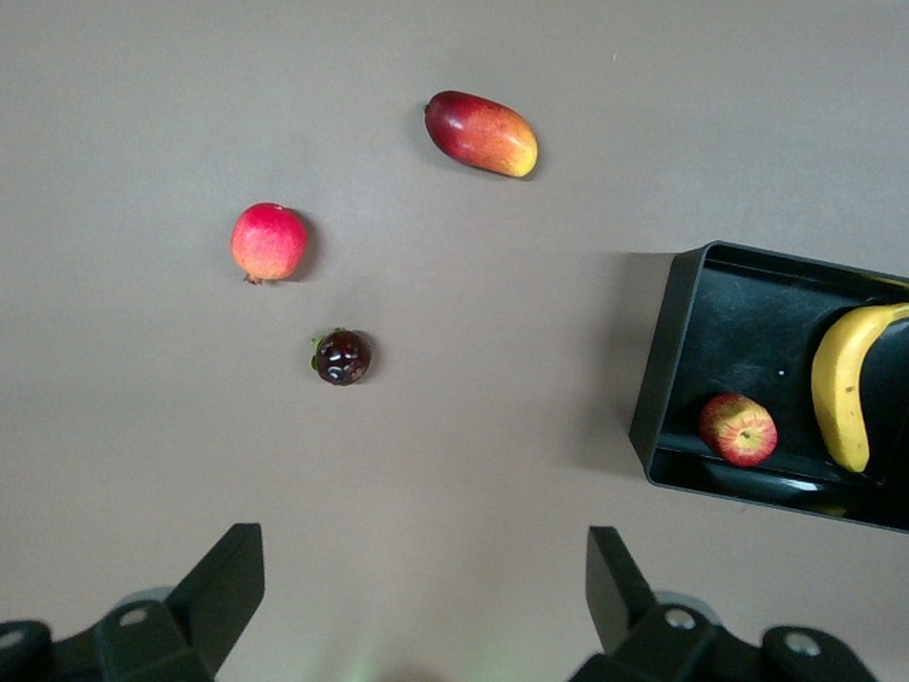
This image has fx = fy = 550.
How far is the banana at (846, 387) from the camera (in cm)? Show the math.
Physical size: about 16.1 cm
Opposite edges: (829, 450), (869, 306)
Size in pixels = sqrt((869 - 829)^2 + (450 - 306)^2) = 149 px
Depth = focal length * physical size / size in pixels = 550 * 16.1 / 149 = 59.4 cm
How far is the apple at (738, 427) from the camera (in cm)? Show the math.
Physical size: about 6.8 cm
Opposite edges: (720, 457), (755, 401)
Size in pixels = sqrt((755 - 720)^2 + (457 - 401)^2) = 66 px
Depth = focal length * physical size / size in pixels = 550 * 6.8 / 66 = 56.7 cm
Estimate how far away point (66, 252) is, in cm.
62.4
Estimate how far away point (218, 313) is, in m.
0.630
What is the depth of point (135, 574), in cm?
68.7
